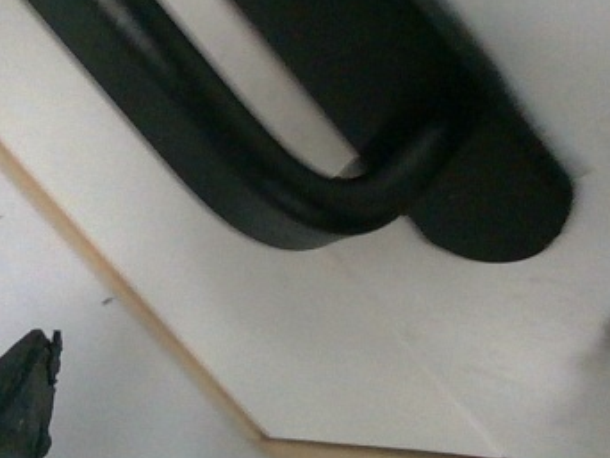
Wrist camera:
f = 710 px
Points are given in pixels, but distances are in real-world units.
1. Next, the distance between the spot at [530, 262] and the spot at [81, 59]. A rough figure will do. Answer in a sentence.
The spot at [81, 59] lies at a distance from the spot at [530, 262] of about 7 centimeters.
2. The spot at [248, 188] vs the spot at [530, 262], which is nearer the lens? Answer in a sentence.
Of the spot at [530, 262] and the spot at [248, 188], the one nearer the lens is the spot at [248, 188].
3. Of the two, the spot at [402, 275] and the spot at [373, 403], which one is farther back? Answer in a sentence.
Of the spot at [402, 275] and the spot at [373, 403], the camera is farther from the spot at [373, 403].
4. The spot at [81, 59] is how far from the camera? A rough figure will do. Tell me briefly.
The depth at the spot at [81, 59] is 8 centimeters.
5. Tell me the distance between the camera and the spot at [159, 22]. A rough figure will do. Answer in a sentence.
From the look of it, the spot at [159, 22] is 7 centimeters from the camera.
6. What depth does the camera see the spot at [266, 396] at? A rough figure will do. Tell me briefly.
The depth at the spot at [266, 396] is 22 centimeters.
